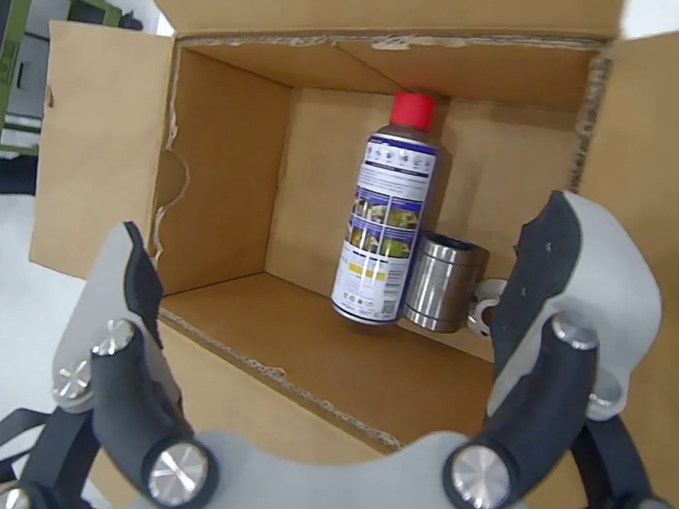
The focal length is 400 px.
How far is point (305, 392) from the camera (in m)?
0.259
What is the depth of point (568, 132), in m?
0.304
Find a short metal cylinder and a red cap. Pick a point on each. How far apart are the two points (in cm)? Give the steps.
Short metal cylinder: pixel (447, 267), depth ≈ 30.9 cm
Red cap: pixel (414, 112), depth ≈ 32.4 cm
Gap in the image plane ≈ 12.7 cm
Depth gap = 32.4 − 30.9 = 1.5 cm
Distance = √(gap in the image plane² + depth gap²) = √(12.7² + 1.5²) = 12.8 cm
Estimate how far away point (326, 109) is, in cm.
42.1
